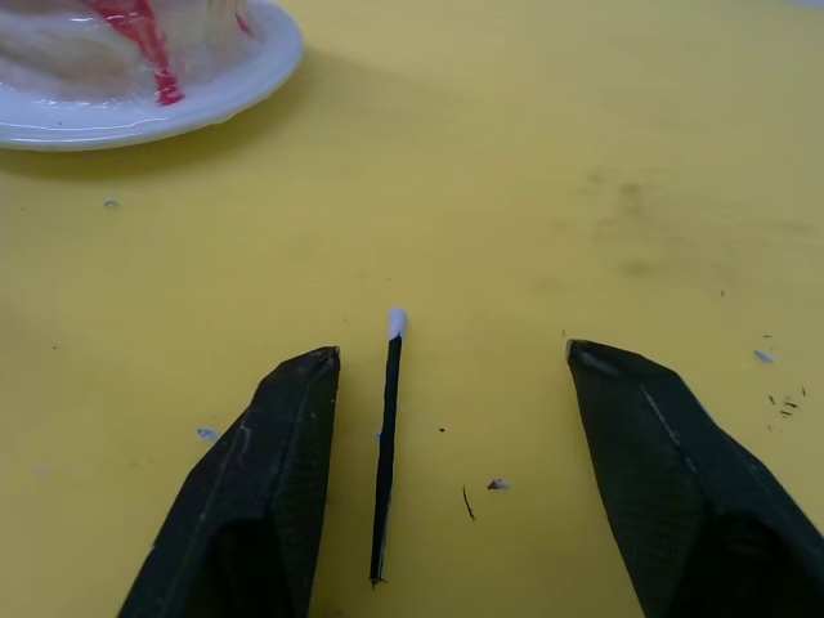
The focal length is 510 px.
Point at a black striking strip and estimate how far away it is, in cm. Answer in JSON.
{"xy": [393, 361], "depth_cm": 10.7}
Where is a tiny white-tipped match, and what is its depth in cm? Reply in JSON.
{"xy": [395, 316], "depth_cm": 11.3}
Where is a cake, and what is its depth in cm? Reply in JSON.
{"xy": [67, 50], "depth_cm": 12.8}
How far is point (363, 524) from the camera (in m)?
0.086
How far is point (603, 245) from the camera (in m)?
0.139
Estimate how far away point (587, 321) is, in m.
0.119
